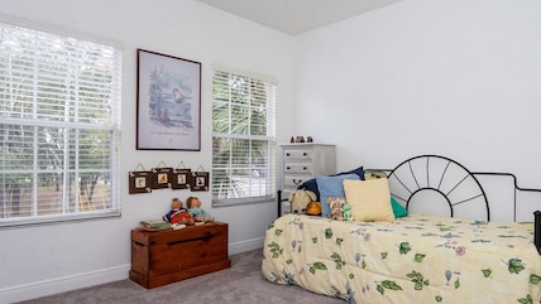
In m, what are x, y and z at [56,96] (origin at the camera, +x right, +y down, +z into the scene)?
(-1.66, -0.44, 3.16)

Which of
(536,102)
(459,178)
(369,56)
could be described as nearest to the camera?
(536,102)

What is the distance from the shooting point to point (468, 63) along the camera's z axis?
3.10m

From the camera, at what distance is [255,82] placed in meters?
4.46

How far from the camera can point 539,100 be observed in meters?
2.65

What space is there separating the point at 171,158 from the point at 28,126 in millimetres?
1128

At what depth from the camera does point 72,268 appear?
10.5 ft

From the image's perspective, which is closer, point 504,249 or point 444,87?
point 504,249

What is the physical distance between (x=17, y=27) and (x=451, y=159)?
367 cm

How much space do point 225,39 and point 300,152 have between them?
150cm

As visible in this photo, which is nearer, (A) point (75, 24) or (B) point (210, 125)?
(A) point (75, 24)

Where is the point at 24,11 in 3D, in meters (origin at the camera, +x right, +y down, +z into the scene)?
(-1.79, -1.04, 3.01)

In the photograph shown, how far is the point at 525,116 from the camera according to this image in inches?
107

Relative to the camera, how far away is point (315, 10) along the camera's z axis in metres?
3.97

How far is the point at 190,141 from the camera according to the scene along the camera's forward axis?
3.85m

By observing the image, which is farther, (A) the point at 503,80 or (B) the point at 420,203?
(B) the point at 420,203

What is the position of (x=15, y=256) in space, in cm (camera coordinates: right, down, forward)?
(-183, 77, 297)

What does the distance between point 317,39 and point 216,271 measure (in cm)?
292

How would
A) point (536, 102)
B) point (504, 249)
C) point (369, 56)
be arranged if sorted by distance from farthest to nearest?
point (369, 56)
point (536, 102)
point (504, 249)

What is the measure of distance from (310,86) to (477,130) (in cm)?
215

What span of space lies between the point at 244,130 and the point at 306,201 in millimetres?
1375

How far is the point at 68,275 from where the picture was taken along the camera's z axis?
3.17 metres

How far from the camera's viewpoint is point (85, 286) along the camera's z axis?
323 cm
